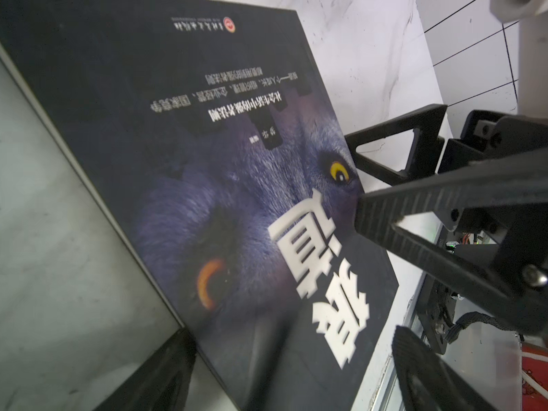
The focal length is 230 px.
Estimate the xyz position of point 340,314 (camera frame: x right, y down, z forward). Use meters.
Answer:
(0.041, 0.062, 0.138)

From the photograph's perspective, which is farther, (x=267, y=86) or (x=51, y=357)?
(x=267, y=86)

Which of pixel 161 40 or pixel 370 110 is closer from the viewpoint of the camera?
pixel 161 40

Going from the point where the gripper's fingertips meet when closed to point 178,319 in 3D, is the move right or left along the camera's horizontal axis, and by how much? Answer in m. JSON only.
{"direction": "left", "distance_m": 0.041}

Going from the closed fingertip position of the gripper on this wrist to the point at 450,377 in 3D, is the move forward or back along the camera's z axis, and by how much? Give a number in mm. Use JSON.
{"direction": "back", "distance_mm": 31}

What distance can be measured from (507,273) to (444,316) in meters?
0.23

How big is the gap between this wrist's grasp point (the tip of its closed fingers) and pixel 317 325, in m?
0.04

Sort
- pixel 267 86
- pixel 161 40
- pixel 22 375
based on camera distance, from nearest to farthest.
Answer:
pixel 22 375 → pixel 161 40 → pixel 267 86

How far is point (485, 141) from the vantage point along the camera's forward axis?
0.14m

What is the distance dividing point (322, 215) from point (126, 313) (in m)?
0.10

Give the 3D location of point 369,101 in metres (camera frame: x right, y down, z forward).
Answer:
(0.095, -0.097, 0.224)

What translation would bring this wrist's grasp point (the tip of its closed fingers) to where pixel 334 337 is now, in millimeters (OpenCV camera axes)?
(30, 22, 38)

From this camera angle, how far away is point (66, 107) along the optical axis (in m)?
0.07

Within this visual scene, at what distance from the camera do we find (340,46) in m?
0.20

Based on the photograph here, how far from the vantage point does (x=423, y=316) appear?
23.6 cm

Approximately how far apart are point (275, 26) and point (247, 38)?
0.03m

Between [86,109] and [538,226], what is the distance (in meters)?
0.16

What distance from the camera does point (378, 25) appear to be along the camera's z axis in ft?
0.84

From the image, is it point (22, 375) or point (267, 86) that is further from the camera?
point (267, 86)

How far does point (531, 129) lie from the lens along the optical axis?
0.10m

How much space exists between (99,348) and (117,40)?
3.91 inches

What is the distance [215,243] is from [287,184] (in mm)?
49

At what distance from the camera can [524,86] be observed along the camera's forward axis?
11.7cm

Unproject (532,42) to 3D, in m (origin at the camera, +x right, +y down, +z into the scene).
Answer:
(0.125, -0.074, 0.104)

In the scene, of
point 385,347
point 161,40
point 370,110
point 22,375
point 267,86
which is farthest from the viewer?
point 370,110

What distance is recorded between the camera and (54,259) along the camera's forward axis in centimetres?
7.7

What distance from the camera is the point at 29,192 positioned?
76 mm
